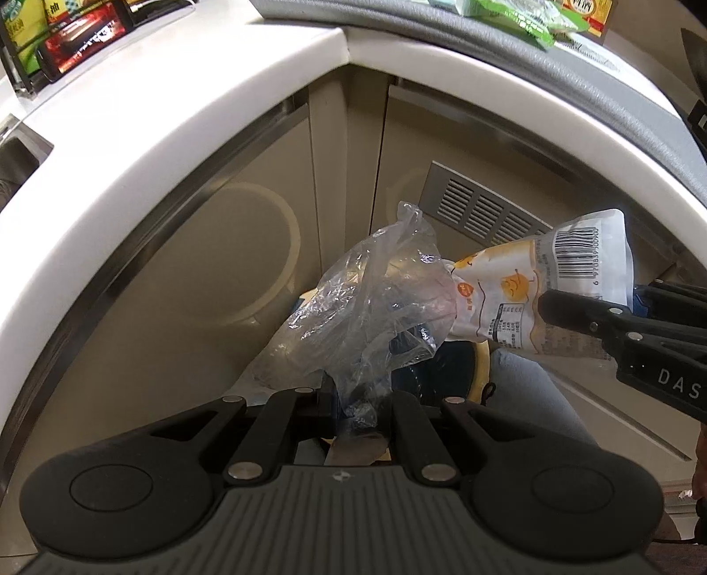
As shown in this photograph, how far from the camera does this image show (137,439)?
0.06 meters

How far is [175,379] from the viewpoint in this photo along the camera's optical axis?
11.72 inches

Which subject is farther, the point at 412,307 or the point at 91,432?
the point at 91,432

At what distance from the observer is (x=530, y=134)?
23.0 cm

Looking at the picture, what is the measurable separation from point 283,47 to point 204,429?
0.26 m

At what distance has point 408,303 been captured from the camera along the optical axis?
14.5 cm

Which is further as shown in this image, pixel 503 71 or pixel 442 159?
pixel 442 159

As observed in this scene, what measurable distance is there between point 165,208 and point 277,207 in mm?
141

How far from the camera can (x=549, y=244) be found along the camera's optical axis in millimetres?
158

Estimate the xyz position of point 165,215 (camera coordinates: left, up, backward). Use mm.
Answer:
(124, 57, -194)

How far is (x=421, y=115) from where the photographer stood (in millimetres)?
287

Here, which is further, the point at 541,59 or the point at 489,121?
the point at 489,121

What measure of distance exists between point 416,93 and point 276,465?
0.32 meters

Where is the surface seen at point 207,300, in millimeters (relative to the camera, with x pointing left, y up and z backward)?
(133, -2, -292)

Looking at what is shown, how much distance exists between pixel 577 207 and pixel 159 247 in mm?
369

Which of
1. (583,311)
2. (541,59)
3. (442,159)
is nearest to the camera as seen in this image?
(583,311)

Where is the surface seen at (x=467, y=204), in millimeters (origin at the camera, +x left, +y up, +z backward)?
(-138, 109, -348)

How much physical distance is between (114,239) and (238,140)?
122 millimetres

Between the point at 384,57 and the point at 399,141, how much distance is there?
11.1cm

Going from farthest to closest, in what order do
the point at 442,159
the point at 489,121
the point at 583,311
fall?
the point at 442,159 > the point at 489,121 > the point at 583,311

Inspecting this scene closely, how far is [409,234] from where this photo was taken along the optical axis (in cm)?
16.6

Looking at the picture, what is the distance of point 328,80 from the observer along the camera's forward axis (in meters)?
0.27

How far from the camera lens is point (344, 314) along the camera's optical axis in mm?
135
